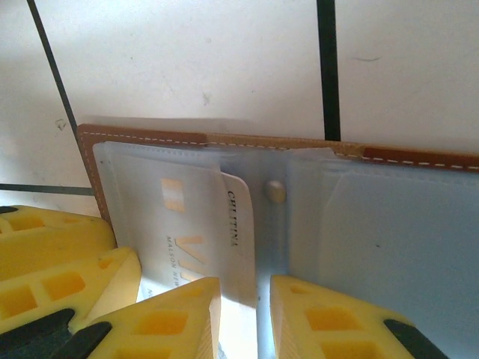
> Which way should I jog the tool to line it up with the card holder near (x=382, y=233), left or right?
That's right.
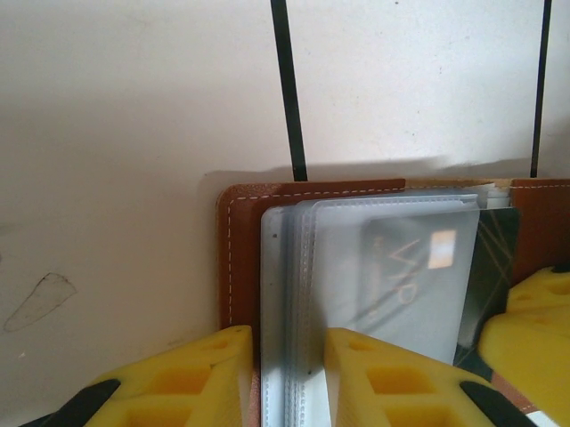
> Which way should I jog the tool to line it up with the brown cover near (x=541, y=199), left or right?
That's right.
